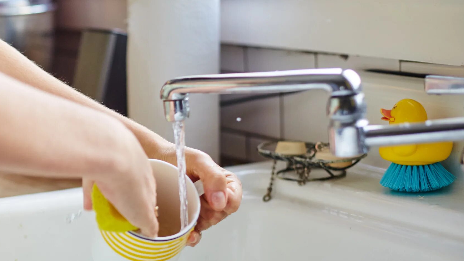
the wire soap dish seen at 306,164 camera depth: 1.6 m.
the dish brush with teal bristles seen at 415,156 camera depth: 1.5 m.
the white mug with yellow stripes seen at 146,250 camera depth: 1.2 m.
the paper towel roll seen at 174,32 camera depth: 1.7 m.
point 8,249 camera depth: 1.5 m.
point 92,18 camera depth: 2.2 m.
